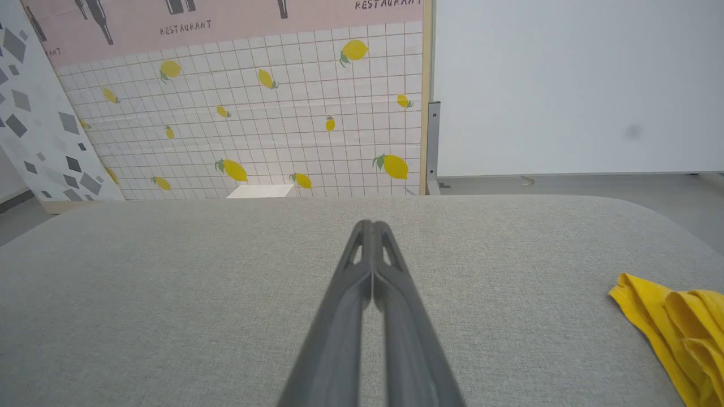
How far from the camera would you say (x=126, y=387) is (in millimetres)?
213

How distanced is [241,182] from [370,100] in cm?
59.0

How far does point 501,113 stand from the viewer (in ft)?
3.318

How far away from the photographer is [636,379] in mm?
189

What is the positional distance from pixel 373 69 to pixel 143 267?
2.411 feet

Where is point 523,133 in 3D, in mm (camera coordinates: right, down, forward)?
(599, -257, 1036)

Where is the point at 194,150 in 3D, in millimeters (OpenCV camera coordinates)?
(-626, -194, 1032)

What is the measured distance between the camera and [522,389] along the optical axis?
19.2 cm

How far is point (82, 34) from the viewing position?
85.2cm

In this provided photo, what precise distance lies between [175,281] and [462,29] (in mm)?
1023

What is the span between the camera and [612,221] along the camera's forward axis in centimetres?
35.9

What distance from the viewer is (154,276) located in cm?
32.0

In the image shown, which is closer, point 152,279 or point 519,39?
point 152,279

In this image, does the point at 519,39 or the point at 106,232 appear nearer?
the point at 106,232

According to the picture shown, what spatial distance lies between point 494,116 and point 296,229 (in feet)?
3.026

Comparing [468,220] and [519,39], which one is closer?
[468,220]

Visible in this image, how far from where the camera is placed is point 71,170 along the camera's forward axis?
1.178 meters

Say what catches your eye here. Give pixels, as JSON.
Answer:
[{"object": "garment", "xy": [679, 333]}]
